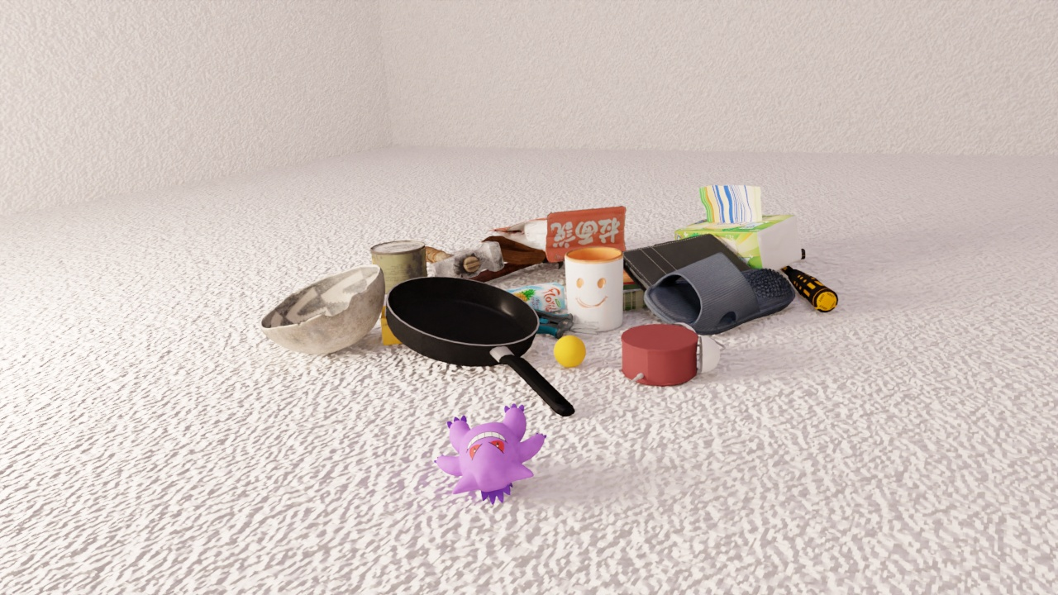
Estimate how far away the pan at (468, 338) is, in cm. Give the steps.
Edges: (387, 324), (572, 406)
True span across the view ≈ 25.5 cm
Span in pixels = √((572 - 387)² + (406 - 324)²) = 202 px
Focal length ≈ 760 px
Depth = focal length × true span / span in pixels = 760 × 25.5 / 202 = 95.9 cm
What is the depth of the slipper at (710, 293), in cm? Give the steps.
Edges: (659, 318), (782, 274)
True span across the view ≈ 18.4 cm
Span in pixels = √((782 - 659)² + (318 - 274)²) = 131 px
Depth = focal length × true span / span in pixels = 760 × 18.4 / 131 = 106.7 cm
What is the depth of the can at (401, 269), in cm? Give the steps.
Edges: (373, 264), (422, 242)
True span across the view ≈ 8.9 cm
Span in pixels = √((422 - 373)² + (264 - 242)²) = 54 px
Depth = focal length × true span / span in pixels = 760 × 8.9 / 54 = 125.3 cm
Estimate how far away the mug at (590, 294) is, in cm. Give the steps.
Edges: (593, 246), (593, 332)
True span across the view ≈ 12.4 cm
Span in pixels = 332 - 246 = 86 px
Depth = focal length × true span / span in pixels = 760 × 12.4 / 86 = 109.6 cm
